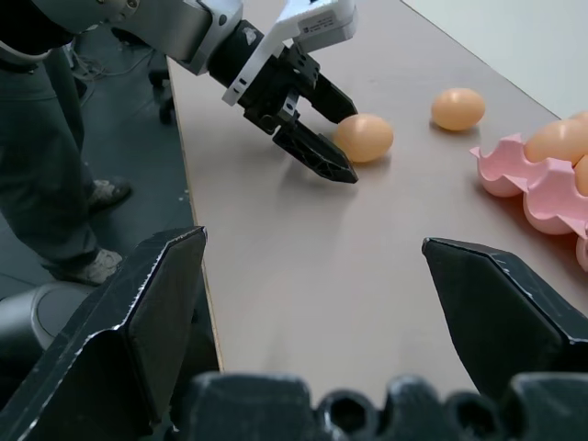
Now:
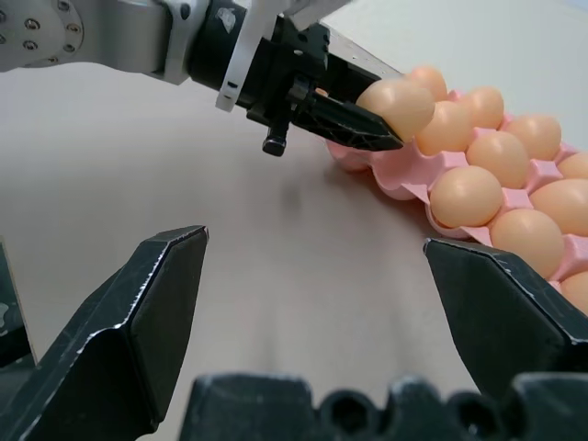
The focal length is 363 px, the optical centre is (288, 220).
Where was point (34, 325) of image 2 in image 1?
[212, 261]
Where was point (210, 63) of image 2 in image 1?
moved
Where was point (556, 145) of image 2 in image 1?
out of view
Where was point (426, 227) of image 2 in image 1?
[574, 266]
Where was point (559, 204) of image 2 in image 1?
out of view
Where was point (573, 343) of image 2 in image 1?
on the gripper
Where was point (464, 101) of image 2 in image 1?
out of view
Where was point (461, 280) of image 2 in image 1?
on the gripper
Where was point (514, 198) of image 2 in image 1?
out of view
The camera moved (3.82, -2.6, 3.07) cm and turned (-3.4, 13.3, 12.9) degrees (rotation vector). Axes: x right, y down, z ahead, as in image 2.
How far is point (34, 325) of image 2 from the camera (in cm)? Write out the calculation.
Same point in image 1: (212, 261)
Lens distortion: small
Corrected for the turn = (212, 261) rotated by (3.4, -13.3, -12.9) degrees = (129, 269)
Parallax in x = 129 - 34 = 95 px
Pixels from centre = 129 - 288 = -159 px
Depth = (focal length × move right - pixels from centre × move ahead) / parallax = (363 × 3.82 - (-159) × 3.07) / 95 = (1386.66 - (-488.13)) / 95 = 1874.79 / 95 = 19.7 cm
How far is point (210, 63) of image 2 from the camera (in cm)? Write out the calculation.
Same point in image 1: it moved, so can't triangulate
Depth ≈ 20.1 cm
